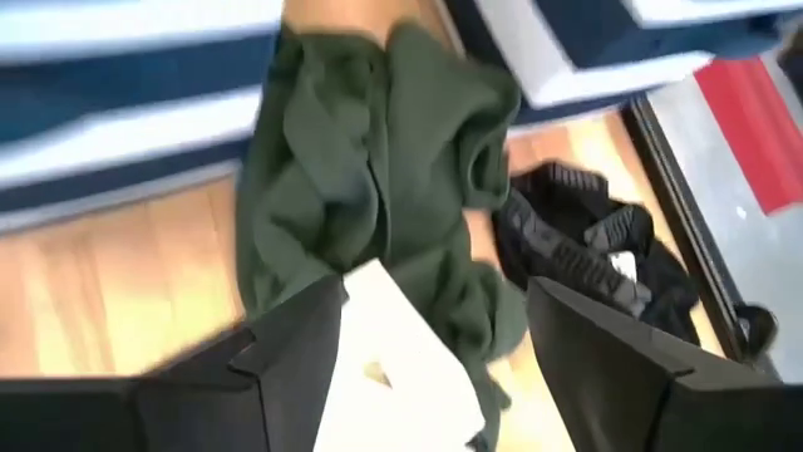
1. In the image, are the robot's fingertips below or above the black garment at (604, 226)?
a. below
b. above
a.
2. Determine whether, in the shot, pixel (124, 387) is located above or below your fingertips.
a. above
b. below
b.
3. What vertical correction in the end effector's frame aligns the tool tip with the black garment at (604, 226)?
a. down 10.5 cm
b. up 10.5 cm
a.
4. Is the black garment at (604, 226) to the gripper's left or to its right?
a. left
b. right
b.
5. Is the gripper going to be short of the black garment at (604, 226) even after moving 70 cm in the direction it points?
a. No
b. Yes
a.
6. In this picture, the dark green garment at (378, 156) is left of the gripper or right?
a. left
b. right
a.
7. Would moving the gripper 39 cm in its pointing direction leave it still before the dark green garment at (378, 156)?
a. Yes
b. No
b.
